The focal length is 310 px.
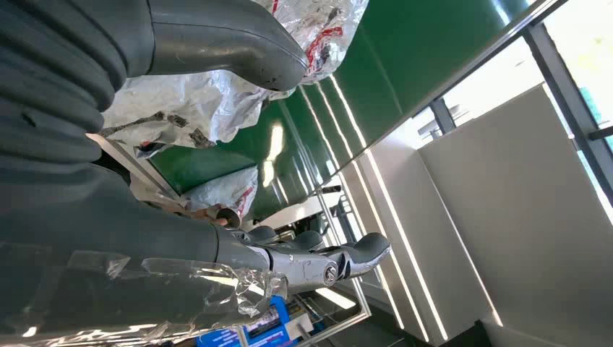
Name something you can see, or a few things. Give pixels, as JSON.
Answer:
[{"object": "parcels", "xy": [217, 101]}]

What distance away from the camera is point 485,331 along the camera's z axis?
2276mm
